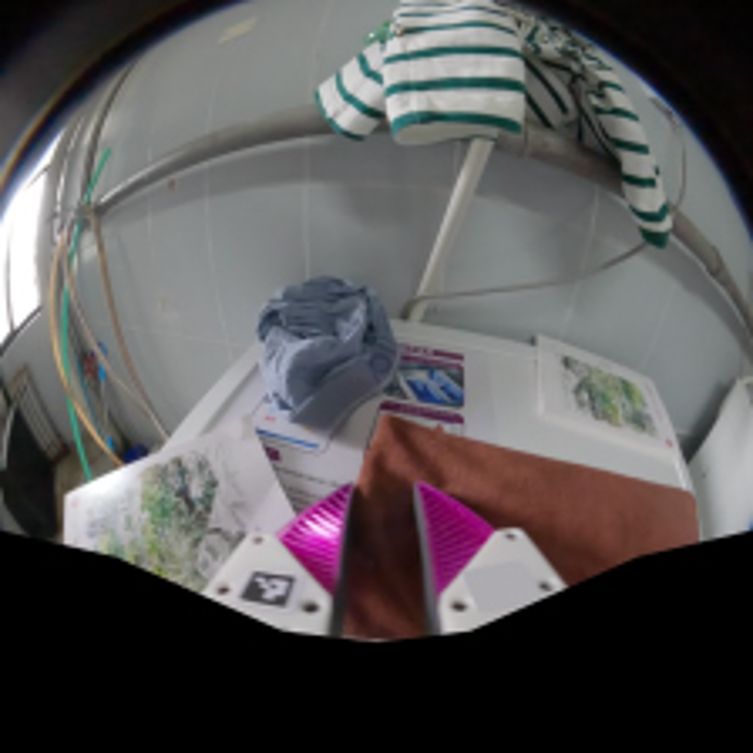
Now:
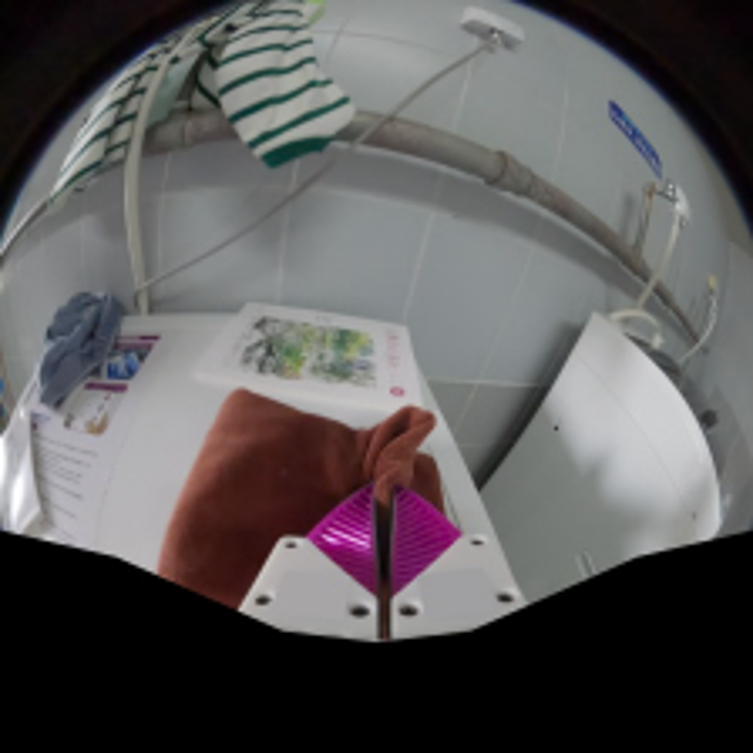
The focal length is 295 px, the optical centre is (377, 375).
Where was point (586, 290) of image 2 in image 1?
[733, 356]
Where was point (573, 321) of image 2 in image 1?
[723, 381]
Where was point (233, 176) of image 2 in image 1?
[542, 203]
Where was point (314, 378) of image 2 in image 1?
[628, 426]
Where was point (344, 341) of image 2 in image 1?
[628, 391]
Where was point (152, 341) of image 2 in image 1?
[457, 360]
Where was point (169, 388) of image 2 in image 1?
[520, 425]
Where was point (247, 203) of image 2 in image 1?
[553, 236]
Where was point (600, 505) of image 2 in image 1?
out of view
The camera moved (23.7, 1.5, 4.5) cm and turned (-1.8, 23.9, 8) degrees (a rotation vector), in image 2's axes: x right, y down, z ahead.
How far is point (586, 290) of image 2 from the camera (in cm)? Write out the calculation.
Same point in image 1: (733, 356)
Lens distortion: too large to triangulate
Depth by eye ≈ 49.4 cm
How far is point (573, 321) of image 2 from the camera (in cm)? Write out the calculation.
Same point in image 1: (723, 381)
Lens distortion: too large to triangulate
Depth by eye ≈ 53.9 cm
